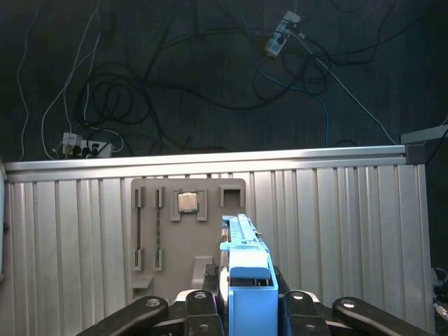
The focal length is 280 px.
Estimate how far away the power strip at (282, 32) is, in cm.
140.6
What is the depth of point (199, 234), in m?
0.499
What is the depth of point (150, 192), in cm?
49.3
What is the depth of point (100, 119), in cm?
133.7
